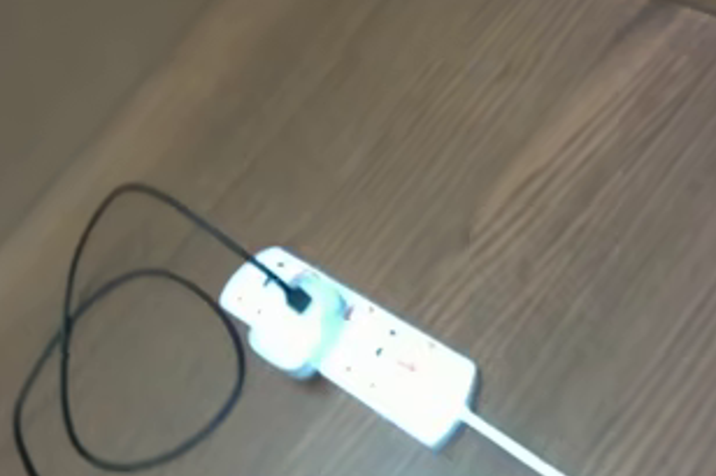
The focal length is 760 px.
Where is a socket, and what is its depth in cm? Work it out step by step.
Position in the image: (349, 344)
Opposite edges: (329, 378), (373, 304)
Span in pixels = sqrt((373 - 329)**2 + (378 - 304)**2) = 86 px
Actual span ~ 6.3 cm
Distance = focal length * actual span / span in pixels = 760 * 6.3 / 86 = 55.7 cm
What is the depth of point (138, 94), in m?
0.748
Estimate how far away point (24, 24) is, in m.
0.637
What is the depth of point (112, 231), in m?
0.688
